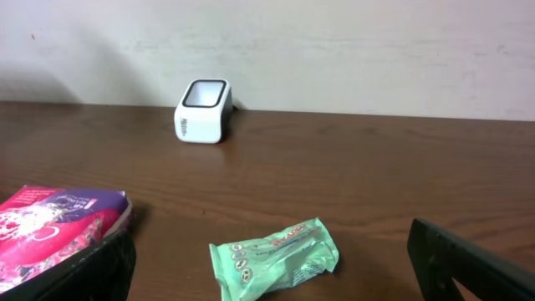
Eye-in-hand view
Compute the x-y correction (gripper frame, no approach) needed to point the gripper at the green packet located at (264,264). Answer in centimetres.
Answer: Left 0.1 cm; down 12.4 cm.
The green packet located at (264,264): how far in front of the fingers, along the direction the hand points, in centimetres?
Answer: Approximately 10.6 cm.
